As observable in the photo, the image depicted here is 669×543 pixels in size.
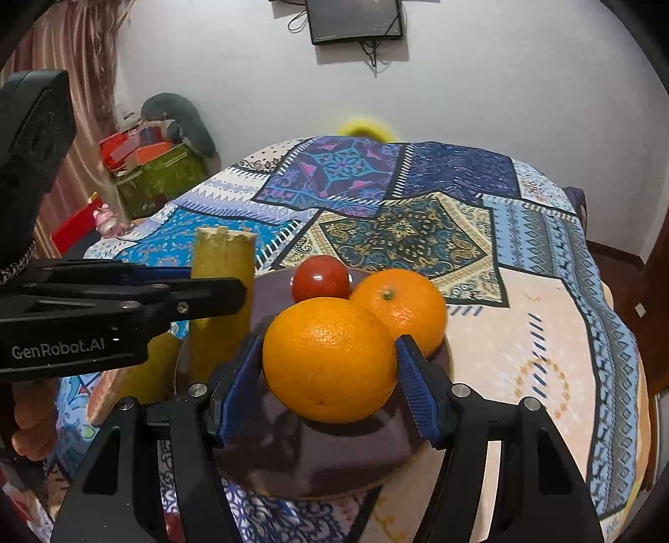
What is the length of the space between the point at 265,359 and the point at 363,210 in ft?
0.93

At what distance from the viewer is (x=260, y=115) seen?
1130mm

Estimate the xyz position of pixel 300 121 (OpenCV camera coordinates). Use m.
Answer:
(-0.129, -0.772, 1.116)

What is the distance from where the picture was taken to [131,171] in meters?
1.03

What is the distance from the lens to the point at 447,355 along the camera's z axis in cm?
15.1

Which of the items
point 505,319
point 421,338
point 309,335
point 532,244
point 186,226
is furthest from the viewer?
point 186,226

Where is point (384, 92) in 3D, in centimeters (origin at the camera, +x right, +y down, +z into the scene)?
(25.8, -81.6, 90.9)

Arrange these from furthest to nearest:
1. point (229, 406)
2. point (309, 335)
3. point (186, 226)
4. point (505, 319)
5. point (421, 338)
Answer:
point (186, 226), point (505, 319), point (421, 338), point (309, 335), point (229, 406)

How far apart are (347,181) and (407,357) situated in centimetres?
36.1

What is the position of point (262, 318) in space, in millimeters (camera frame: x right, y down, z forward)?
(-52, 34, 208)

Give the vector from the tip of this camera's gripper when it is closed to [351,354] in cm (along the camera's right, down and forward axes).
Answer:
(0.8, -0.7, -3.5)

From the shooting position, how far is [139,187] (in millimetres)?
1090

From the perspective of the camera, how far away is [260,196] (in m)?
0.39

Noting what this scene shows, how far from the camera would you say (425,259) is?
26.1 cm

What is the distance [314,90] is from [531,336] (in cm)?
125.9

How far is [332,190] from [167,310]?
34.7cm

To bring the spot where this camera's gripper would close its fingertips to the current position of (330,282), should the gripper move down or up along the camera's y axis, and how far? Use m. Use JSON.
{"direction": "up", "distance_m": 0.032}

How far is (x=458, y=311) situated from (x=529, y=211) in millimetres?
231

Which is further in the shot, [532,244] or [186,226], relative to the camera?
[186,226]

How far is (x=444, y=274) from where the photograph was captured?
0.24m

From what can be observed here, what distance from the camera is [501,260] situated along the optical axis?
245mm

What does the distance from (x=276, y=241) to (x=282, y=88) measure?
114.8 cm

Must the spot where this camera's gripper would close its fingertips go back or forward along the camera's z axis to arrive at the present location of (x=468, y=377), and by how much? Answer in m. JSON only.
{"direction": "forward", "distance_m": 0.020}

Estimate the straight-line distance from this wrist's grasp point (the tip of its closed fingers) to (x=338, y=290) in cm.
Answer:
6.5

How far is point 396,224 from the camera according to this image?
0.937ft

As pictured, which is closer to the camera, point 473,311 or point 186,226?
point 473,311
